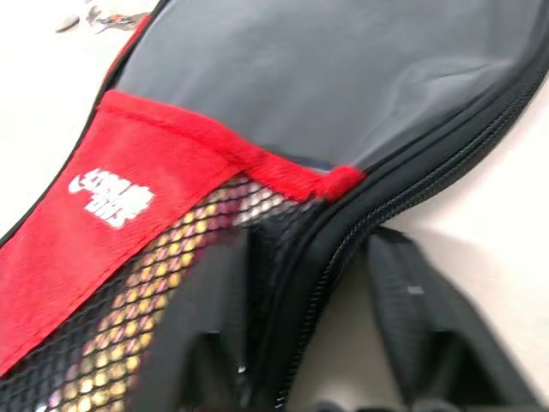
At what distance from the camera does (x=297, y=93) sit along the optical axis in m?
0.115

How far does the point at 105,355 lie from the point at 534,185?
0.131 meters

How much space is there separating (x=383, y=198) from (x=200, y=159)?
0.182ft

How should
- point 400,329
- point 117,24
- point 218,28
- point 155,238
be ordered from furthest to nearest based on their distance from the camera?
point 117,24
point 218,28
point 155,238
point 400,329

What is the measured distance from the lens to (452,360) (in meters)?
0.063

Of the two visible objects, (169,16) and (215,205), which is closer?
(215,205)

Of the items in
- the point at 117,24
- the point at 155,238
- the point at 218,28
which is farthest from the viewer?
the point at 117,24

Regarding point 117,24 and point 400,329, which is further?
point 117,24

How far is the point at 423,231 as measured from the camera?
103mm

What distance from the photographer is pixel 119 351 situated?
0.083 metres

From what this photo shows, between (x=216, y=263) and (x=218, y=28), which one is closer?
(x=216, y=263)

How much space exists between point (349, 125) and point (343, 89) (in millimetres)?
16

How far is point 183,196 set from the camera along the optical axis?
9.9 centimetres

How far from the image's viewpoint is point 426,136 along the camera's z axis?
92 mm

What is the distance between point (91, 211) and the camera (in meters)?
0.109

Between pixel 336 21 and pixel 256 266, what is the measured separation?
0.310ft

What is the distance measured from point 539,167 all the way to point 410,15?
6.6 centimetres

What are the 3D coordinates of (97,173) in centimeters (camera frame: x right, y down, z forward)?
(-6.0, -1.1, 11.7)

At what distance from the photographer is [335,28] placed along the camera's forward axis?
122 mm

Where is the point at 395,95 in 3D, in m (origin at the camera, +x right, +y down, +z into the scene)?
(0.039, -0.034, 0.105)

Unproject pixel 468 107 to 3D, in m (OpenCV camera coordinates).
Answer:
(0.056, -0.028, 0.094)

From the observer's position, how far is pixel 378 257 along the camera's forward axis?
0.252 ft
